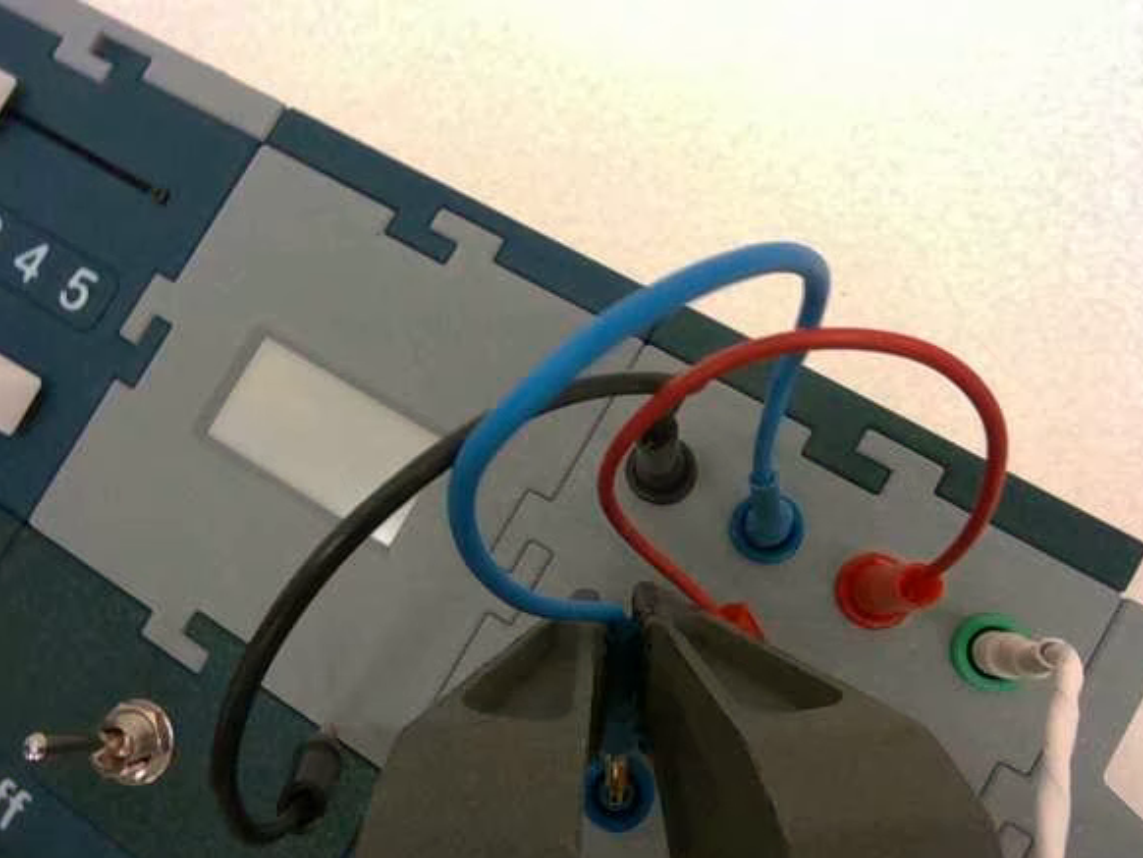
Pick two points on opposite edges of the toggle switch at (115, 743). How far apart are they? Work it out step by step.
Real span ≈ 2.7 cm
Opposite edges: (26, 743), (175, 743)
Apparent span = 175 − 26 = 149 px
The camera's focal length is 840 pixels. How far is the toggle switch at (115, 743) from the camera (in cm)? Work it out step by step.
Distance = focal length × real span ÷ apparent span = 840 × 2.7 ÷ 149 = 15.2 cm
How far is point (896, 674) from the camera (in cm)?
15.2
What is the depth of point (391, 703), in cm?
16.4
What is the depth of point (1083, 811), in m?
0.144
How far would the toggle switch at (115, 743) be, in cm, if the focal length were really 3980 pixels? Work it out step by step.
Distance = focal length × real span ÷ apparent span = 3980 × 2.7 ÷ 149 = 72.1 cm
